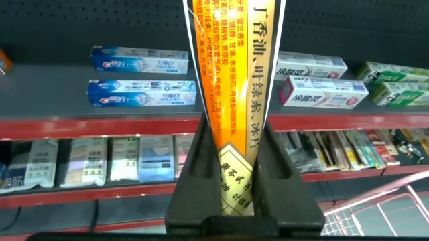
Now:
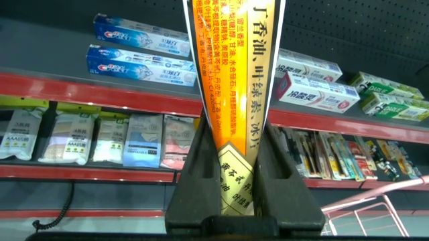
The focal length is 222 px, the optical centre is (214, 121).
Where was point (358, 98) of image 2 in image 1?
[366, 92]
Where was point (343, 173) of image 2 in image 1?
[362, 163]
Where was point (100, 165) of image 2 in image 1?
[118, 184]
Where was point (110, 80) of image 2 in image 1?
[113, 111]
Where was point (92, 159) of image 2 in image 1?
[109, 179]
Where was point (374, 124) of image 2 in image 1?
[387, 116]
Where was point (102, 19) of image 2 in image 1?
[98, 51]
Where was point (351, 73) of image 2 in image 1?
[358, 62]
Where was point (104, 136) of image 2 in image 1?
[118, 155]
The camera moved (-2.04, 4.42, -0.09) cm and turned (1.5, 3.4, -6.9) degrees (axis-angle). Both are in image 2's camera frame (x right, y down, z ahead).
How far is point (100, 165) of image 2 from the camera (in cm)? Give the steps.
Same point in image 1: (118, 184)
Lens distortion: small
Corrected for the turn = (118, 184) rotated by (-1.5, -3.4, 6.9) degrees = (94, 179)
Parallax in y = 179 - 165 = 14 px
Pixels from centre = 179 - 121 = 58 px
Depth = (focal length · move down - pixels from centre · move ahead) / parallax = (222 · 4.42 - 58 · (-0.09)) / 14 = (981.24 - (-5.22)) / 14 = 986.46 / 14 = 70.5 cm
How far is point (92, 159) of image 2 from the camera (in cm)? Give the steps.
Same point in image 1: (109, 179)
Lens distortion: small
Corrected for the turn = (109, 179) rotated by (-1.5, -3.4, 6.9) degrees = (85, 173)
Parallax in y = 173 - 159 = 14 px
Pixels from centre = 173 - 121 = 52 px
Depth = (focal length · move down - pixels from centre · move ahead) / parallax = (222 · 4.42 - 52 · (-0.09)) / 14 = (981.24 - (-4.68)) / 14 = 985.92 / 14 = 70.4 cm
